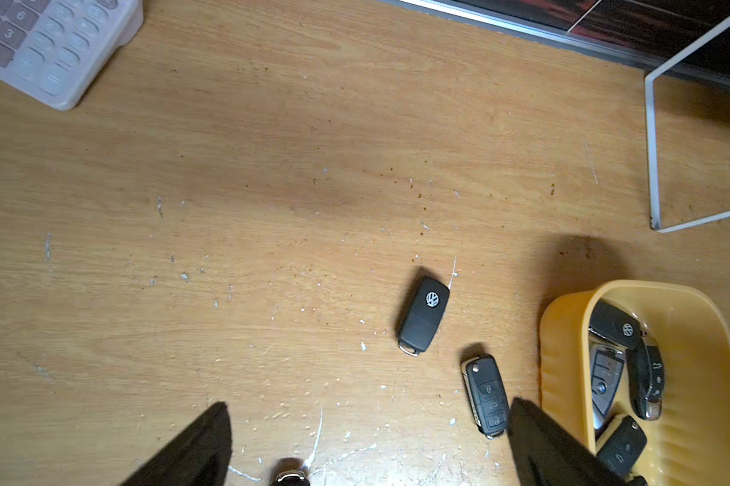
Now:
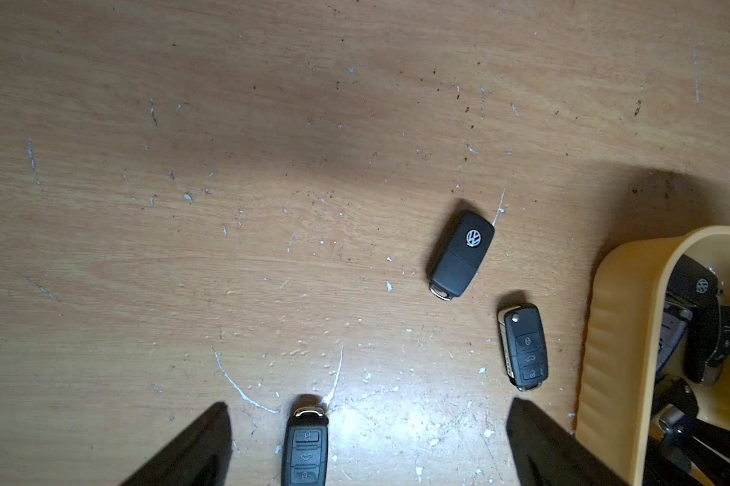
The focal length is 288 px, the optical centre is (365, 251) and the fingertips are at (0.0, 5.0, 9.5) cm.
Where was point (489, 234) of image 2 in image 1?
[446, 295]
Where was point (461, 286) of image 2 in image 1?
[426, 342]
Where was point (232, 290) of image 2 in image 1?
[220, 358]
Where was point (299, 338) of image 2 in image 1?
[282, 401]
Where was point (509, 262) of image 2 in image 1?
[466, 318]
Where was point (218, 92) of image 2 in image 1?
[216, 190]
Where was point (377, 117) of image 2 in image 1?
[347, 204]
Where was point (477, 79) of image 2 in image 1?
[425, 173]
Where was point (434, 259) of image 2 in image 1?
[400, 319]
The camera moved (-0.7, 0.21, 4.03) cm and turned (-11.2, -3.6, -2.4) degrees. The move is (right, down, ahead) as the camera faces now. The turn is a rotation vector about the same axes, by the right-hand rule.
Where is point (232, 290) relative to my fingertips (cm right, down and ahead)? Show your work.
Match in image 1: (220, 358)
Lens distortion: small, but non-square pixels can throw off triangulation
Estimated depth ≈ 21.9 cm
Right of the camera ≈ -10.1 cm
Down from the camera ≈ 2.7 cm
From the fingertips = (right, down, depth) - fingertips = (-10.1, 2.7, 21.9) - (0.0, 5.0, 9.5) = (-10.1, -2.3, 12.4) cm
Would closing now pinch that exact spot? no
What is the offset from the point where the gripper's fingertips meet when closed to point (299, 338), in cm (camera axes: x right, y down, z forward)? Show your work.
Match in image 1: (282, 401)
Lens distortion: small
Corrected for the turn = (282, 401) rotated by (11.2, 3.6, 2.4) degrees = (302, 331)
Disparity in y = 331 - 338 = -7 px, too small to triangulate
Estimated depth ≈ 22.7 cm
Right of the camera ≈ -5.2 cm
Down from the camera ≈ 6.4 cm
From the fingertips = (right, down, depth) - fingertips = (-5.2, 6.4, 22.7) - (0.0, 5.0, 9.5) = (-5.2, 1.4, 13.2) cm
Would closing now pinch that exact spot? no
